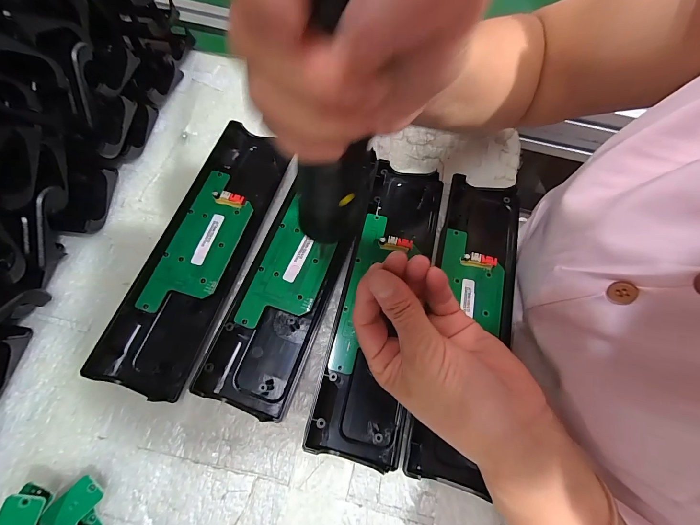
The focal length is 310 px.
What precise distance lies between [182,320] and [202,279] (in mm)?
36

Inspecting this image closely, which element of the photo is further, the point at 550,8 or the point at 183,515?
the point at 550,8

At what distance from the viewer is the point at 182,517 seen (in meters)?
0.205

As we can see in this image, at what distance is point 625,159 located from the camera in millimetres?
163

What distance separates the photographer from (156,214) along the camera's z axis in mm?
284

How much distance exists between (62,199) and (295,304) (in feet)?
0.694

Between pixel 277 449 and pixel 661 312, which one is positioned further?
pixel 277 449

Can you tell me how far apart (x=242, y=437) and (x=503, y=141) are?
36.8cm

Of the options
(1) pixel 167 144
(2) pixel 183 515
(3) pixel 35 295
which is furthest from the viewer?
(1) pixel 167 144

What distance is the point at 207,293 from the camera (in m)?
0.250

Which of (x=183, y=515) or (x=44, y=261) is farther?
(x=44, y=261)

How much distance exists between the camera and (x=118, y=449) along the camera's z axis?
219 mm

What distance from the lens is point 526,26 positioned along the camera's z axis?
0.748 feet

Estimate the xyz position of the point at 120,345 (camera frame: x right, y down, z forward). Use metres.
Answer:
(-0.176, 0.064, 0.234)

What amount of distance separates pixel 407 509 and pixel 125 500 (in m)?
0.193

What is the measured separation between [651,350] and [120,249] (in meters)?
0.369

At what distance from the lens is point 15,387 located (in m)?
0.230

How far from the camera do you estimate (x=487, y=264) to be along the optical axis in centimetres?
26.1

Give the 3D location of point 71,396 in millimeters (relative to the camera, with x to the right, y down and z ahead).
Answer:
(-209, 101, 228)

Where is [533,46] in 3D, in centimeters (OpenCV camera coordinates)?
(13.0, -15.4, 21.9)

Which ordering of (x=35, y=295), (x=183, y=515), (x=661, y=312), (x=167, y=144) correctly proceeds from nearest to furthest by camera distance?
(x=661, y=312)
(x=183, y=515)
(x=35, y=295)
(x=167, y=144)

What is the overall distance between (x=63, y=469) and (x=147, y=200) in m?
0.217

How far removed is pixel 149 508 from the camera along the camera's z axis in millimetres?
207
